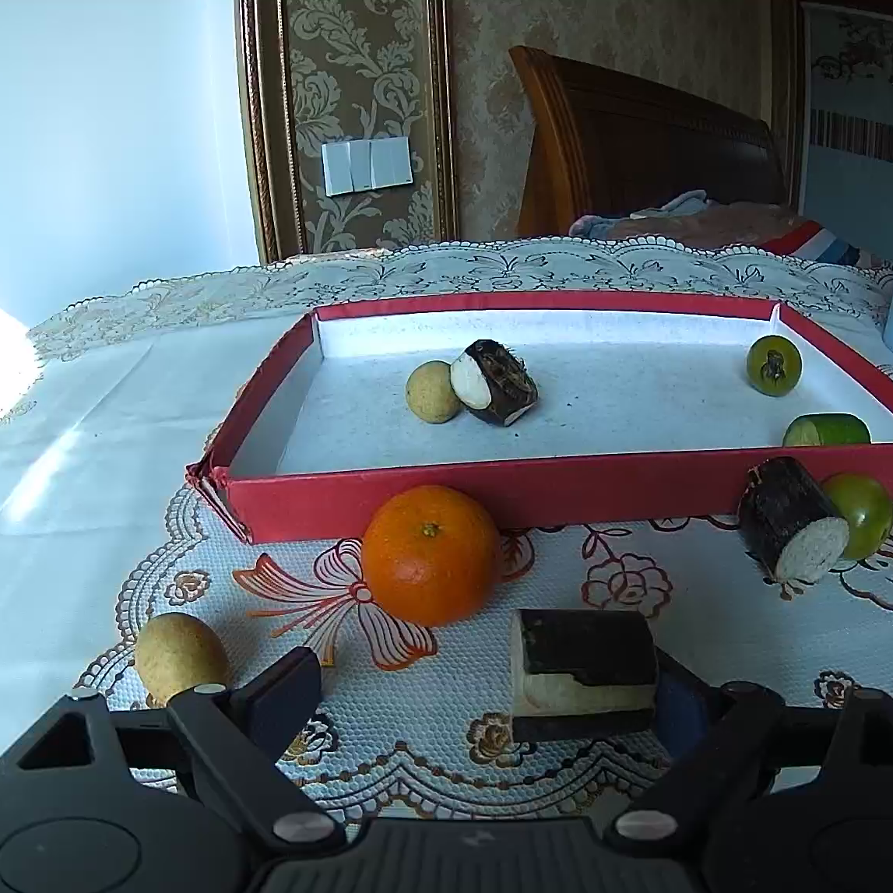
**Width across the small yellow fruit @ (x=433, y=399), please.**
23 mm

**Guess how far the wooden headboard @ (x=619, y=143) is from the lens.**
1173 mm

**Looking at this photo, what's the depth of the small yellow fruit @ (x=433, y=399)?**
269 mm

